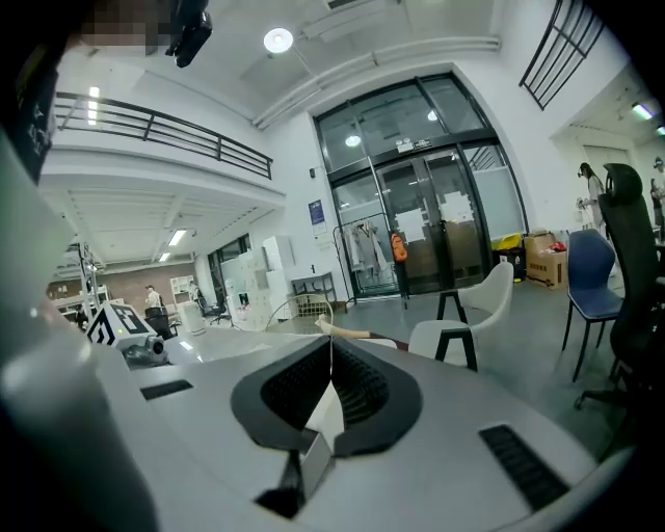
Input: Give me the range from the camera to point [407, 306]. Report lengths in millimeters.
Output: 2279 mm.
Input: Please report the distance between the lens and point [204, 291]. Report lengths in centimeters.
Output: 452.0 cm.
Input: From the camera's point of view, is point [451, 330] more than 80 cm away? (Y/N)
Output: N.
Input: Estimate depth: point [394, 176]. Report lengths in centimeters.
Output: 254.8 cm.
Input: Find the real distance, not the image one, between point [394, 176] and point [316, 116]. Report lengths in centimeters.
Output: 249.7 cm.
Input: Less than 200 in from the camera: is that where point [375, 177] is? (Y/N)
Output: Y.
